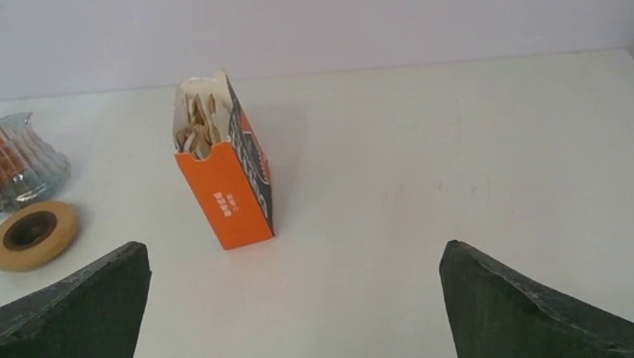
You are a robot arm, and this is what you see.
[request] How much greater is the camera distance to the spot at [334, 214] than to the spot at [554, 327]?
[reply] About 446mm.
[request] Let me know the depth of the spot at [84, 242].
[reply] About 562mm.
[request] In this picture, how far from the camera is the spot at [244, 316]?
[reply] About 454mm.
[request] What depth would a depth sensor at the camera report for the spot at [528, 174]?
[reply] About 528mm.
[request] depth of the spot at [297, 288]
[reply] About 467mm.
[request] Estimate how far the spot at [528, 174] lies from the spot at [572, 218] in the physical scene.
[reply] About 69mm.
